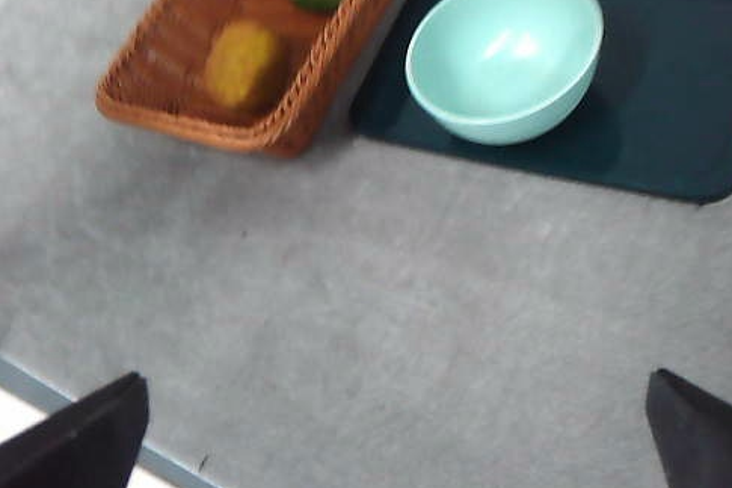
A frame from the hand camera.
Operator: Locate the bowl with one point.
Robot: 507,53
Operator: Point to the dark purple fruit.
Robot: I can't spot any dark purple fruit.
